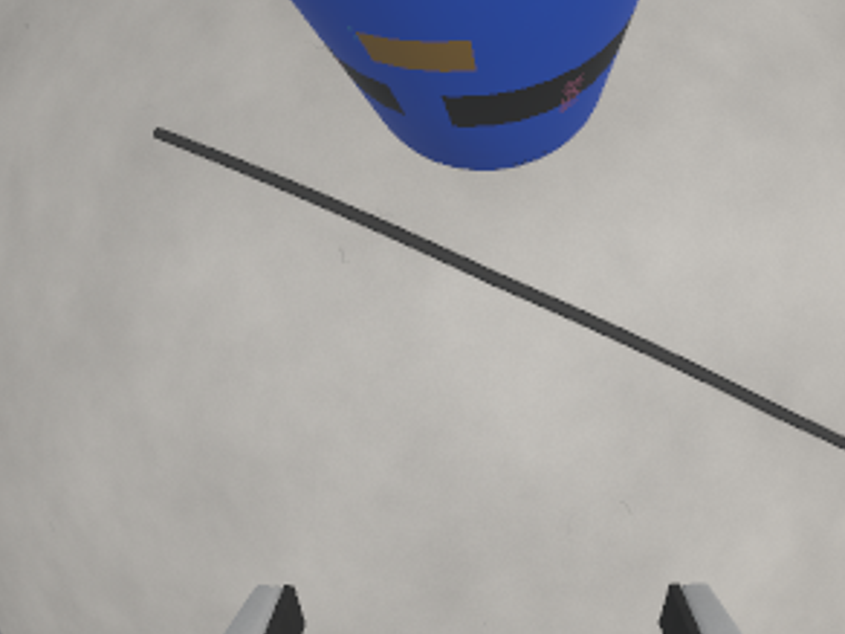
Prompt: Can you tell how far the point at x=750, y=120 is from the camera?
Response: 13.0 cm

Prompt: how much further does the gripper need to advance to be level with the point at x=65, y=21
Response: 10.1 cm

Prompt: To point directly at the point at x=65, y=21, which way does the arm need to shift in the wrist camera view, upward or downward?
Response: up

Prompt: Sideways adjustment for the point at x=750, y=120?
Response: 8.0 cm to the right

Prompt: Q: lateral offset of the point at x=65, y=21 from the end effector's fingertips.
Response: 17.7 cm to the left

